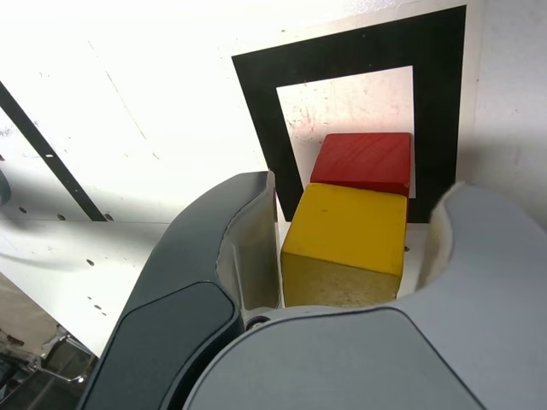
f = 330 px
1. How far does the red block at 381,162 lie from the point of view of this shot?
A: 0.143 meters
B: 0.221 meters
A
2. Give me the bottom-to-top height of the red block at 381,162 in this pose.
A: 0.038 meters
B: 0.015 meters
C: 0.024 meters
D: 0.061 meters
A
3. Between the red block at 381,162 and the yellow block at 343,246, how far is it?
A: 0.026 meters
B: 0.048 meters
B
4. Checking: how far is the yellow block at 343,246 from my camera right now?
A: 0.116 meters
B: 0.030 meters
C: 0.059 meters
A
